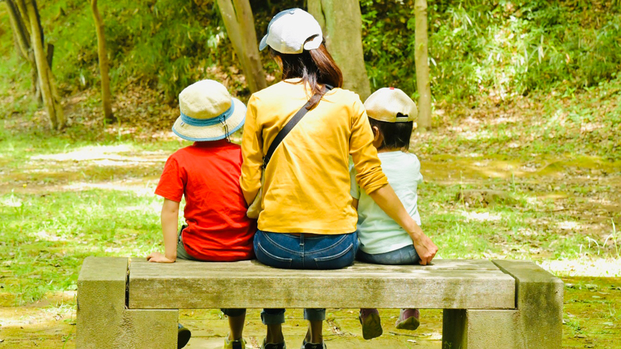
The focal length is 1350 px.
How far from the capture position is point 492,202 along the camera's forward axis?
15945mm

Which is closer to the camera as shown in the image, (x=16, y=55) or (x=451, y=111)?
(x=451, y=111)

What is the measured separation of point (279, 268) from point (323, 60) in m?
0.93

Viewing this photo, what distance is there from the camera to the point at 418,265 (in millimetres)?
6230

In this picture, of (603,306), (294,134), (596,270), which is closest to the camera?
(294,134)

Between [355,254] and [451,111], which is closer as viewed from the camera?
[355,254]

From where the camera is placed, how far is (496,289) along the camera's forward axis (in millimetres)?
5707

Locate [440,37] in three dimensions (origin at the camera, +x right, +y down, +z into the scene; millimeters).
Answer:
(3020, -3203, 31375)

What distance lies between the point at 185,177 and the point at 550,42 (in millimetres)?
24485

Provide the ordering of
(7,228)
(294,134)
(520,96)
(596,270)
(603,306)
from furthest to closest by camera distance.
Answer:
(520,96)
(7,228)
(596,270)
(603,306)
(294,134)

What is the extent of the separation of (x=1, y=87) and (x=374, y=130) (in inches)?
1442

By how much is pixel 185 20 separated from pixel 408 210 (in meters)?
30.6

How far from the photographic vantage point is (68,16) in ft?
130

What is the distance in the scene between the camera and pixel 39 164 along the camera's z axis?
77.8 feet

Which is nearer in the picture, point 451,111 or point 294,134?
point 294,134

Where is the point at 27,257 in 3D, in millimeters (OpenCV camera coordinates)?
(-2438, 719, 11609)

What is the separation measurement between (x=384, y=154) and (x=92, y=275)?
5.18 ft

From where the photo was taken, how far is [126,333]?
5516mm

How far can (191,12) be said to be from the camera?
3622 centimetres

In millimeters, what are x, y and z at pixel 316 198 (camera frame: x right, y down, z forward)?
(28, 101, 5703)

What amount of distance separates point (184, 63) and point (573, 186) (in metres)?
18.9

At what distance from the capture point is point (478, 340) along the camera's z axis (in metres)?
5.82

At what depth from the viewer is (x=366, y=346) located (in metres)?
7.70
